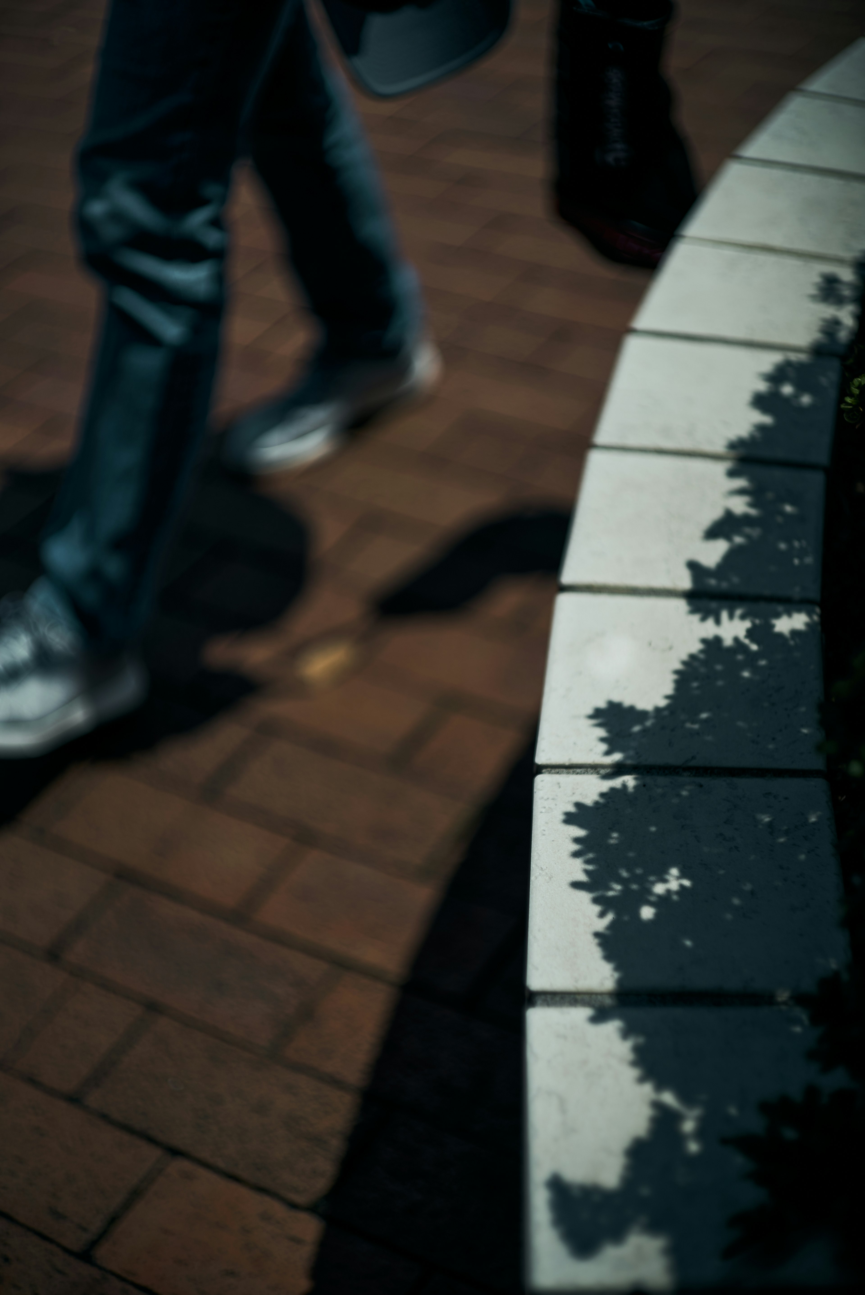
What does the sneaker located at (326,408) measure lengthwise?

about 0.27 meters

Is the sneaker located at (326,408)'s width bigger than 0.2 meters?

no

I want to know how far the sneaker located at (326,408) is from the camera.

about 1.84 meters

